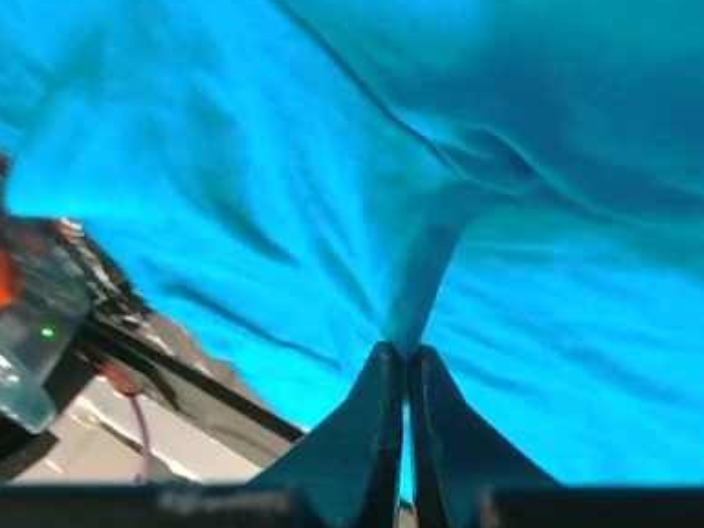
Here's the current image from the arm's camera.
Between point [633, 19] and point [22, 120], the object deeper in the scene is point [22, 120].
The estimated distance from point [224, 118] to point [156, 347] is 13 inches.
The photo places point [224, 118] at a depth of 7 inches.
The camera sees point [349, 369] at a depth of 11 inches.
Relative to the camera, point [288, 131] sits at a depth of 7 inches.
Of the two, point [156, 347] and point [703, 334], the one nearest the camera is point [703, 334].
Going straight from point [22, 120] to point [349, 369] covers 6 inches.
